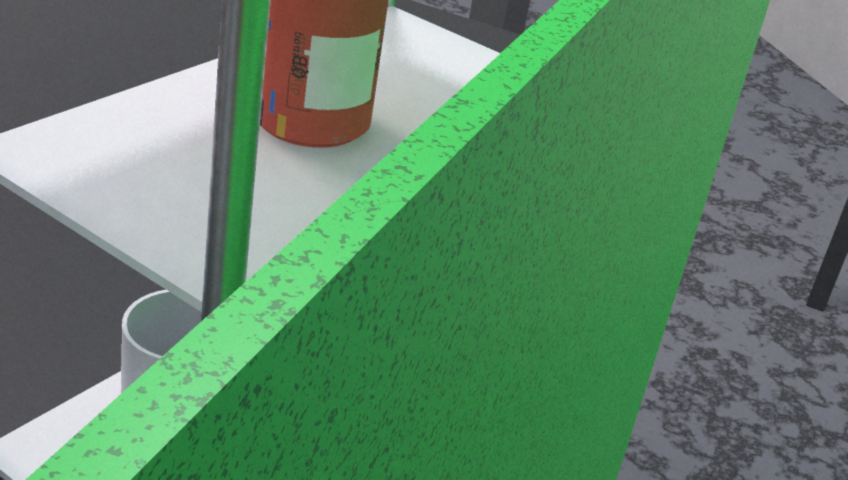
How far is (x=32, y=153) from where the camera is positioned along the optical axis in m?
0.725

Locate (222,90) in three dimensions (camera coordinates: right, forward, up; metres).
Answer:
(-0.090, 0.545, 0.067)

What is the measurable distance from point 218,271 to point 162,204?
12.1cm

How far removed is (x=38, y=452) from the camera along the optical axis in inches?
33.59

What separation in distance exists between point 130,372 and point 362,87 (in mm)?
268

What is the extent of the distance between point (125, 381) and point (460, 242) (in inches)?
17.47

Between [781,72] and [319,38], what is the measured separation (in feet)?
11.465

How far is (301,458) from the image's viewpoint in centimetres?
40.5

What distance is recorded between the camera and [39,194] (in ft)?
2.261

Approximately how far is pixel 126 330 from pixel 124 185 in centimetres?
17.6

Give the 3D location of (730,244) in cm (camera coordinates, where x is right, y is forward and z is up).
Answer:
(75.1, 299.7, -1.1)

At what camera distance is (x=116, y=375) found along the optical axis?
3.060 ft

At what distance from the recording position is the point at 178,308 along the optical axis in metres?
0.911

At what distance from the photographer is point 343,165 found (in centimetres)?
76.9

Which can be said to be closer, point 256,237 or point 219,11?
point 256,237

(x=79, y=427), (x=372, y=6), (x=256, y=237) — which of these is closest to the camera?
(x=256, y=237)

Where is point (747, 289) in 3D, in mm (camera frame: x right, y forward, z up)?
(750, 2835, -115)

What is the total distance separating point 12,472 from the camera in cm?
83.4

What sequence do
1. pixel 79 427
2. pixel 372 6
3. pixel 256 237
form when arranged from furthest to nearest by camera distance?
pixel 79 427, pixel 372 6, pixel 256 237

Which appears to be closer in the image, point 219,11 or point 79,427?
point 79,427

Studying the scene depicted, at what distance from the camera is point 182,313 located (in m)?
0.914

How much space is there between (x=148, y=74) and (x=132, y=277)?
39.5cm
